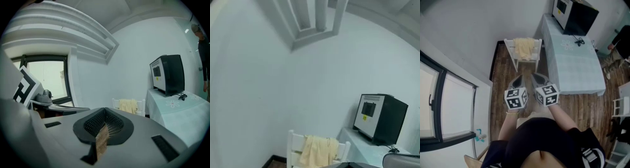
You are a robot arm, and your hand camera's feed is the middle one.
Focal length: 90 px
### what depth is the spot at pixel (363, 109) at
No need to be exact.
About 3ft.

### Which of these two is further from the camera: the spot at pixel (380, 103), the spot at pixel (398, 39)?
The spot at pixel (398, 39).

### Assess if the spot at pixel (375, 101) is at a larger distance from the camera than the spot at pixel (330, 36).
No.

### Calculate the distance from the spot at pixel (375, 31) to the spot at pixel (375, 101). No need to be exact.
About 4ft.

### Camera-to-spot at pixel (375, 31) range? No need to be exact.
About 4ft.

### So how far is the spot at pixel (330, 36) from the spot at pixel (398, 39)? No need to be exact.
About 4ft.

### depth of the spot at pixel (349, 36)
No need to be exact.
About 4ft.

